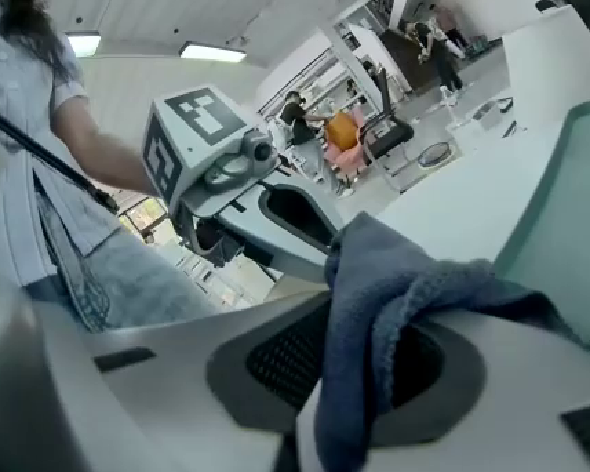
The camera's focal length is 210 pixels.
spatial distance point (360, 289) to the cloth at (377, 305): 0.4 in
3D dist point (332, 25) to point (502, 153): 167.5 in
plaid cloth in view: no
